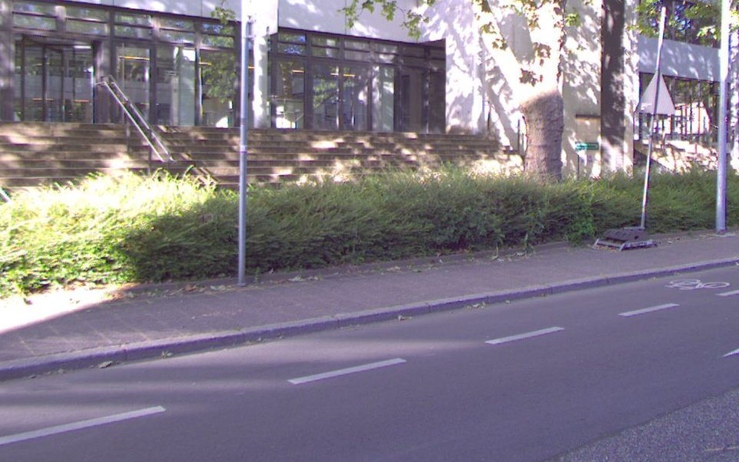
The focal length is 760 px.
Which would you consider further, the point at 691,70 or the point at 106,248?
the point at 691,70

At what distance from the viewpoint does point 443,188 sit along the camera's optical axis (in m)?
11.6

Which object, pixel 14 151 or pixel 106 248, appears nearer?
pixel 106 248

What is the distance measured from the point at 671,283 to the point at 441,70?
2140cm

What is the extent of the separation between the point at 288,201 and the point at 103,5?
42.7ft

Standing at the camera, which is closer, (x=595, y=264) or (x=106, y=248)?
(x=106, y=248)

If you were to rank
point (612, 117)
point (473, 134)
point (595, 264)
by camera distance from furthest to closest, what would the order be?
point (612, 117), point (473, 134), point (595, 264)

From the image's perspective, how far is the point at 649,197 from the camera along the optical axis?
14.9m

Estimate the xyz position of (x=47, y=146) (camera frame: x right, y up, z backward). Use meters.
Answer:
(-6.27, 1.61, -15.24)

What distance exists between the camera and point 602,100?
25.2 m

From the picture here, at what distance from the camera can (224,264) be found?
9176 millimetres

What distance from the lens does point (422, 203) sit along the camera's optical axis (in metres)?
11.2

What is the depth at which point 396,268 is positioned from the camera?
10.2m

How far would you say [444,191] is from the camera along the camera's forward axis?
37.2ft

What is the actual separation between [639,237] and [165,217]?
25.7 feet

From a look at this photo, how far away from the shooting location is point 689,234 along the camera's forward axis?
561 inches

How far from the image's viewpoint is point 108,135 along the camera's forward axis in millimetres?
16199

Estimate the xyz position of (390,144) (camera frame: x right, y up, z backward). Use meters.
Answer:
(0.56, 2.26, -20.34)

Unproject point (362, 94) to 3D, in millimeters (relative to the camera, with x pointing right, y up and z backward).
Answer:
(-242, 5162, -29585)

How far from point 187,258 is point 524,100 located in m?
6.96

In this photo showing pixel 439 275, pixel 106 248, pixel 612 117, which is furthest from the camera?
pixel 612 117

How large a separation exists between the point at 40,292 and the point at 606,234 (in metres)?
9.05

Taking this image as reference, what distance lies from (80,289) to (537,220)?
674cm
